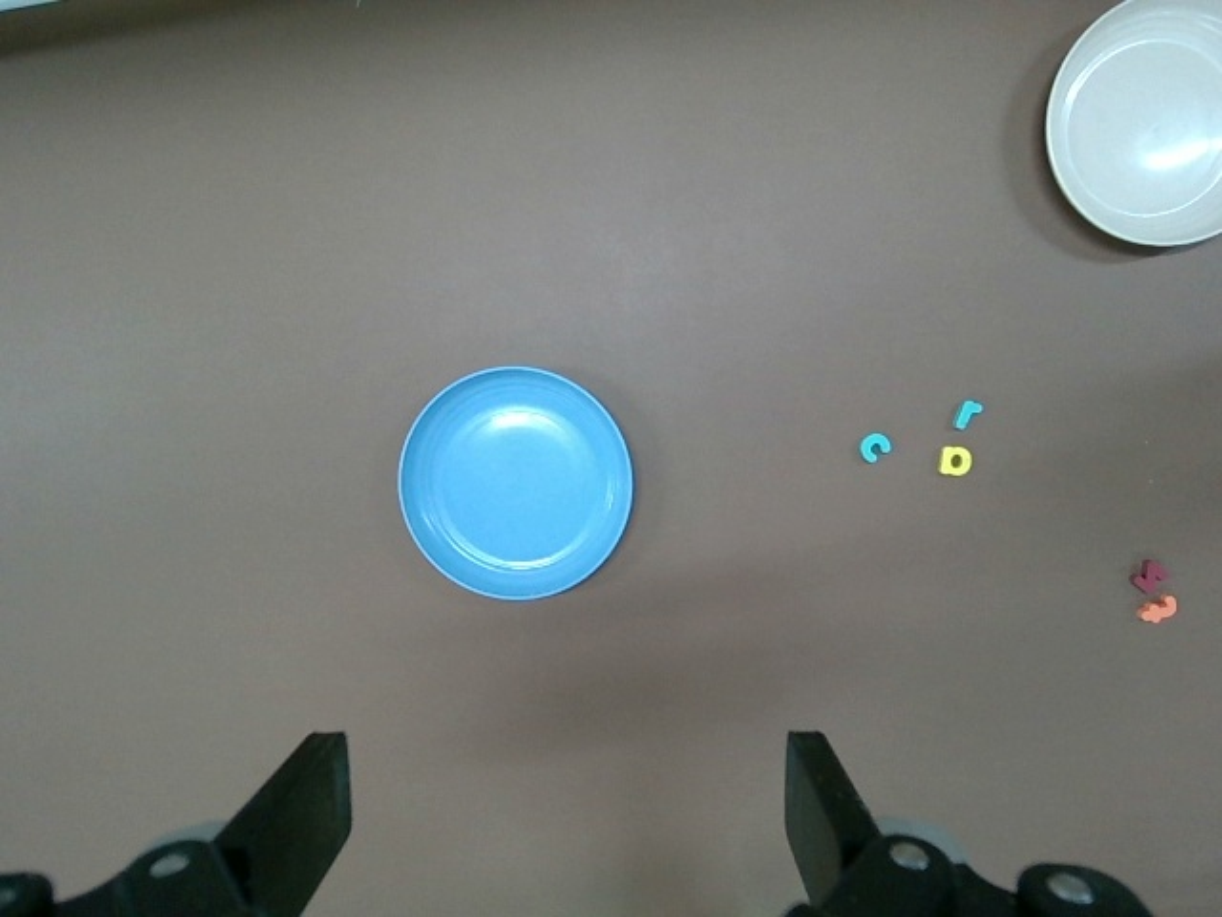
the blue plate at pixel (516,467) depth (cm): 64.0
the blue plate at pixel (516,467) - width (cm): 19.7
